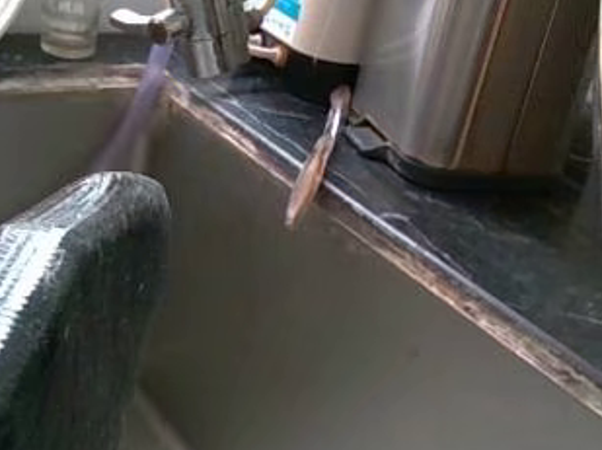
Give me the range from the camera to the surface at x=363, y=300.
377 millimeters.
Next, the distance between the surface at x=363, y=300 and the surface at x=367, y=67.
152 millimeters.
From the camera, how far is the surface at x=454, y=34?
384 millimeters.
closest to cam between the surface at x=343, y=339 and the surface at x=49, y=217?
The surface at x=49, y=217.
In terms of depth, which comes first from the camera: the surface at x=293, y=205 or the surface at x=367, y=67?
The surface at x=293, y=205.
The surface at x=295, y=252 is how far from the camera?
411 millimeters.
